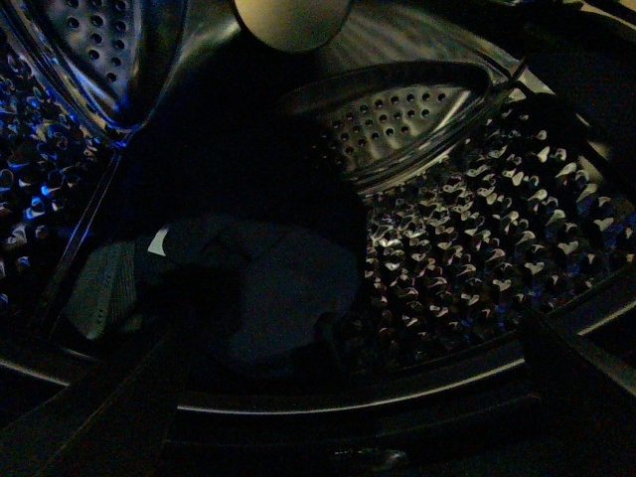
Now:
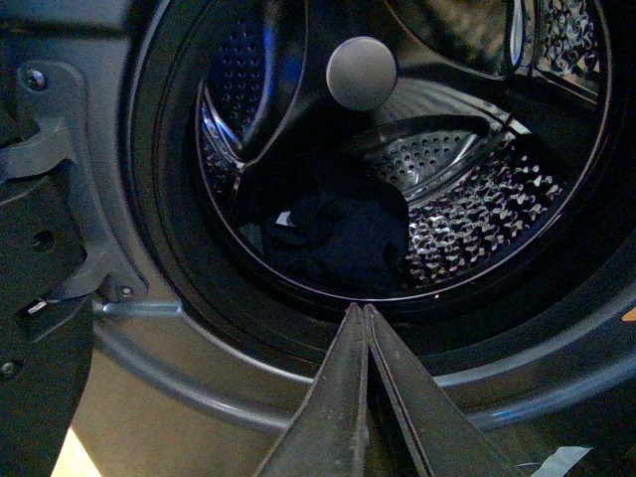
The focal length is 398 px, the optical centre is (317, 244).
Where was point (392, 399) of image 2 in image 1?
on the gripper
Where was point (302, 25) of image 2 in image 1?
out of view
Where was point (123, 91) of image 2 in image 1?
out of view
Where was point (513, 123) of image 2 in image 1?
[525, 76]
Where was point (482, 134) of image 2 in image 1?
[478, 91]
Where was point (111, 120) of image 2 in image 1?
out of view
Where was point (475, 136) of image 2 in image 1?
[468, 94]
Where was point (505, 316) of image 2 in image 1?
out of view
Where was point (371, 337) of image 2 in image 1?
on the gripper
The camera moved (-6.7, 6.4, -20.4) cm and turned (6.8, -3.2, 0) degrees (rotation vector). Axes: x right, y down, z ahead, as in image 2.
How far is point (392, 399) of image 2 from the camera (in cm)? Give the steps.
In image 1: it moves with the camera, so can't triangulate
Depth ≈ 7.0 cm
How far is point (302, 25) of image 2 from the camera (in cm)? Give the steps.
In image 1: out of view, so can't triangulate
Depth ≈ 56.4 cm
